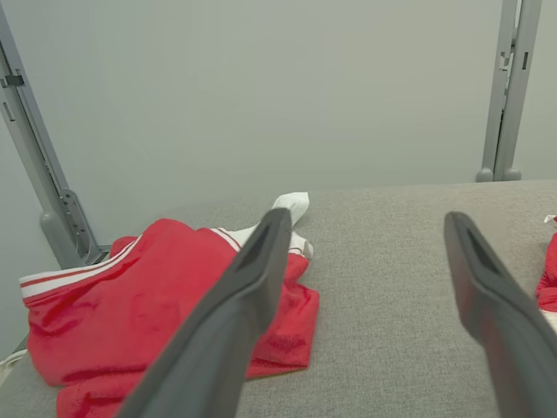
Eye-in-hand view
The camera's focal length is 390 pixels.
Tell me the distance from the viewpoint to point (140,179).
37.7 in
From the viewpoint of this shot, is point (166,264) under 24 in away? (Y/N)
Y
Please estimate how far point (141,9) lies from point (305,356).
29.6 in
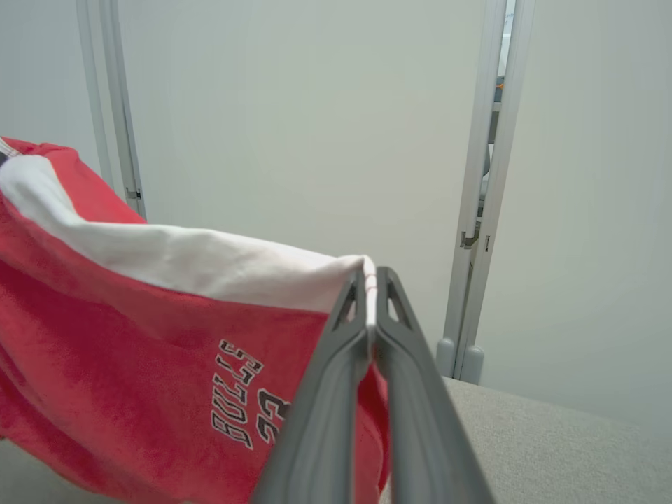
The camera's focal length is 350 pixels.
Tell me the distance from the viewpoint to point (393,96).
27.9 in
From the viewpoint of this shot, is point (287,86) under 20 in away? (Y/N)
N
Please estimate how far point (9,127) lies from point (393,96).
32.9 in
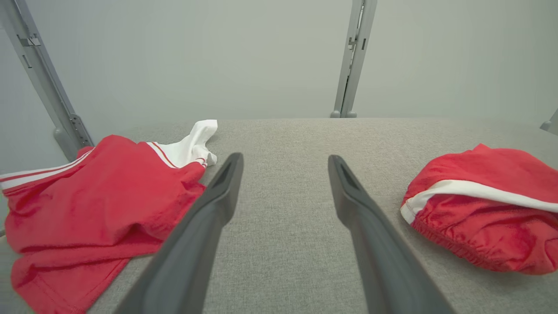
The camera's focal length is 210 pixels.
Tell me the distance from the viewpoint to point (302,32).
26.8 in
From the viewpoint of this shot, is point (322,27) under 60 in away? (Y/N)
Y
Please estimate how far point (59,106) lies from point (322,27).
37.3 in
